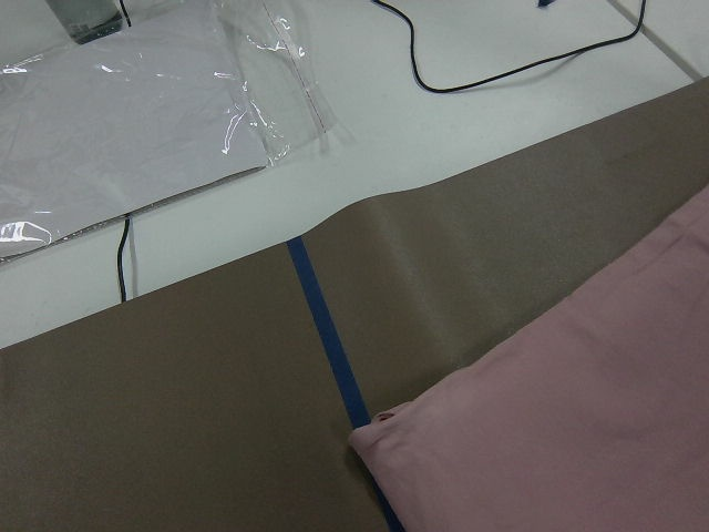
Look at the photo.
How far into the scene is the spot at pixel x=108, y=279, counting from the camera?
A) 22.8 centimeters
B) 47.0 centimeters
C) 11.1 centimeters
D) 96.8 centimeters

B

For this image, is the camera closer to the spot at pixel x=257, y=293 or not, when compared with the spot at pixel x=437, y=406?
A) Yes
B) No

B

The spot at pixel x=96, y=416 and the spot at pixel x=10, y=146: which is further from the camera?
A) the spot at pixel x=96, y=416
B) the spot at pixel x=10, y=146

B

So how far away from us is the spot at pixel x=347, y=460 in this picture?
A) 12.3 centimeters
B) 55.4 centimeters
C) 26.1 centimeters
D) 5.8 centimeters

C

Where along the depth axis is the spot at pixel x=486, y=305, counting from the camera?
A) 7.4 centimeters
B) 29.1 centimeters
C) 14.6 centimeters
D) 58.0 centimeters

B

